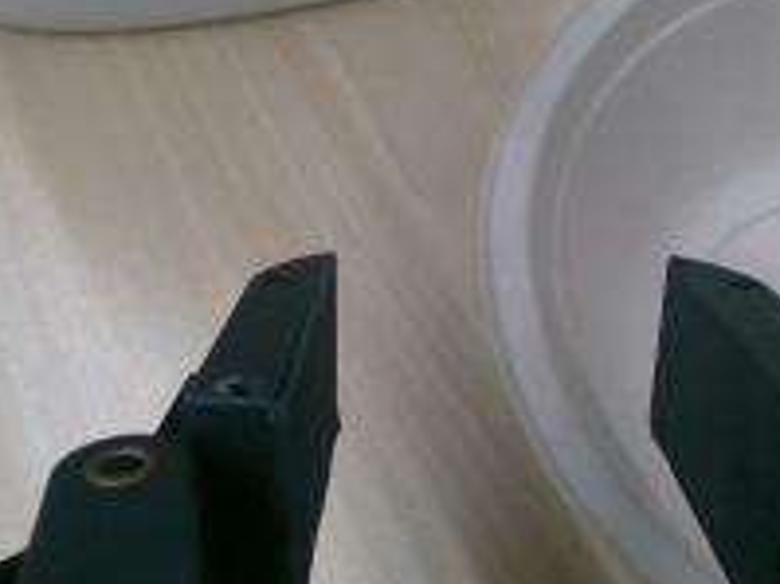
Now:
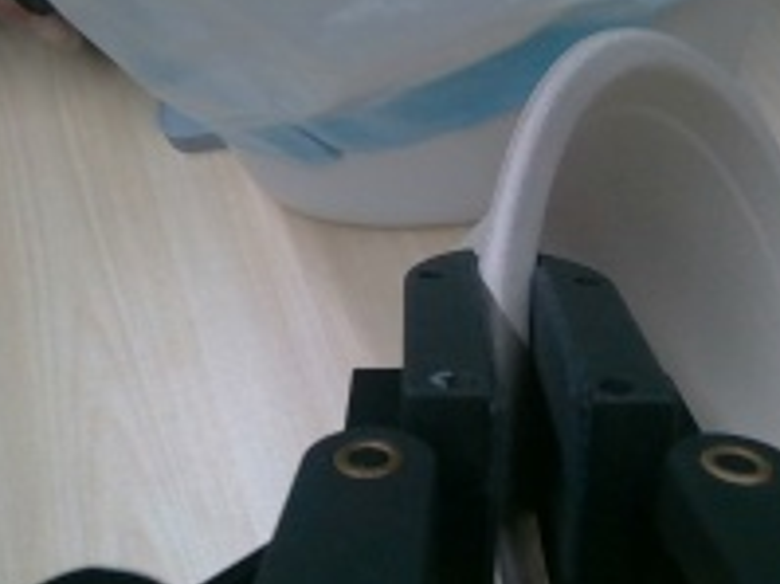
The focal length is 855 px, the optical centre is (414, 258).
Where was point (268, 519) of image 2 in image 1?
out of view
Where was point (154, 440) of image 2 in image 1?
out of view
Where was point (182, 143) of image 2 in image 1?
out of view
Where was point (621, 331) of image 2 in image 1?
on the gripper
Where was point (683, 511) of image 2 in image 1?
on the gripper
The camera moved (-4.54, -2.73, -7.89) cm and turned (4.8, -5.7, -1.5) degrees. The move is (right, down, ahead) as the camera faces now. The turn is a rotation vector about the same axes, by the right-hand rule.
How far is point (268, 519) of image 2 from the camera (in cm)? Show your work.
Match in image 1: out of view, so can't triangulate
Depth by eye ~ 25.0 cm
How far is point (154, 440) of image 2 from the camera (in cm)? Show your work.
Match in image 1: out of view, so can't triangulate
Depth by eye ~ 26.8 cm
